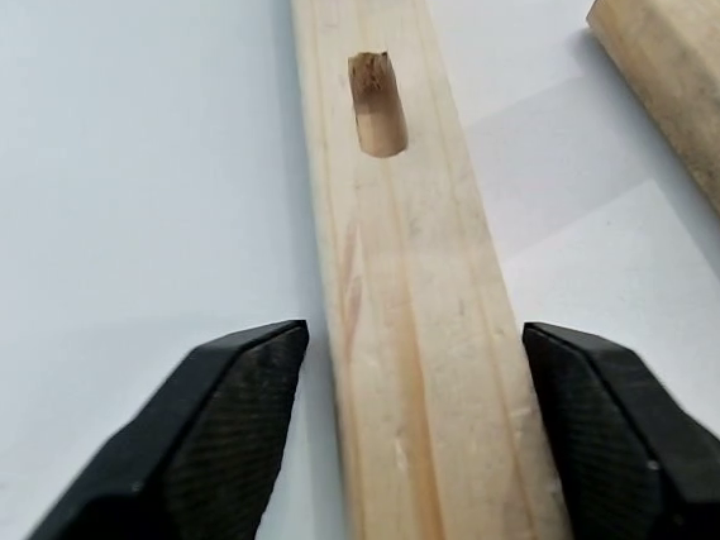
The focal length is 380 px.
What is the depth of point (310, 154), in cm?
9.6
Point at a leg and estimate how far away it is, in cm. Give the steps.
Pixel: (399, 253)
Endpoints: (325, 297), (500, 269)
Apparent span = √((500 - 325)² + (297 - 269)²) = 177 px
True span ≈ 4.0 cm
Depth = focal length · true span / apparent span = 380 · 4.0 / 177 = 8.6 cm
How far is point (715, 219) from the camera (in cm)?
12.0
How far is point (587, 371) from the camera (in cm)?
6.5
